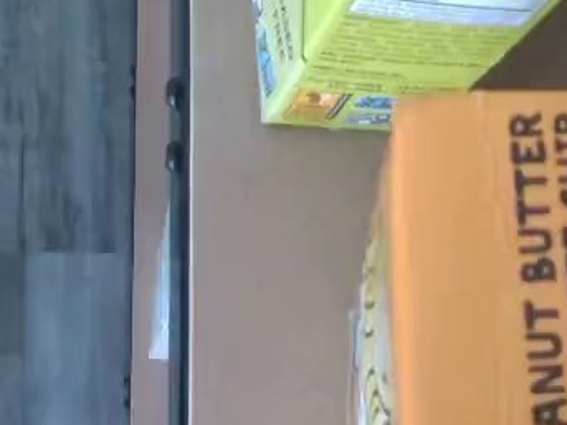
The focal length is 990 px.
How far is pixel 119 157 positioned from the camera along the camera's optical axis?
1.024m

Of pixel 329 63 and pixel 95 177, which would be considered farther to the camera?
pixel 95 177

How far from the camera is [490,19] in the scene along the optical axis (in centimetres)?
22.1

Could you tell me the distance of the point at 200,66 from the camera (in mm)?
287

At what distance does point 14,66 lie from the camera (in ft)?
3.395

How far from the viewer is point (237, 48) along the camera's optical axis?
0.947 feet

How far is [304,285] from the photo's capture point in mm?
271

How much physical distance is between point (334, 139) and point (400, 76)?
41mm

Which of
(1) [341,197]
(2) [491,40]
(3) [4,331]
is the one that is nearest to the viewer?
(2) [491,40]

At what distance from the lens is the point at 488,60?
0.791 ft

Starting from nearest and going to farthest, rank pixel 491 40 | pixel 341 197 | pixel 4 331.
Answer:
pixel 491 40 < pixel 341 197 < pixel 4 331

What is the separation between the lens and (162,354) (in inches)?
33.48

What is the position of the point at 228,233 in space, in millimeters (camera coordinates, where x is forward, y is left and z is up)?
(273, 15, -6)

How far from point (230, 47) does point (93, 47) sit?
2.611 ft

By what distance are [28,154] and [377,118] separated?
30.95 inches

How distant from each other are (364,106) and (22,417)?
75.2 cm

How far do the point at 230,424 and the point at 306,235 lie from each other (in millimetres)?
55

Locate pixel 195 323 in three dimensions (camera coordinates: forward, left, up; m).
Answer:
(0.264, 0.023, -0.029)

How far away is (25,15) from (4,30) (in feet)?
0.089

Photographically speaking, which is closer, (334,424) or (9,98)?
(334,424)

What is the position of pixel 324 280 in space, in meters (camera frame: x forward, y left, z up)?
(0.272, -0.011, -0.019)

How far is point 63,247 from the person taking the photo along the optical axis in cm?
98.9

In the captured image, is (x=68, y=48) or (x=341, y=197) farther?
(x=68, y=48)
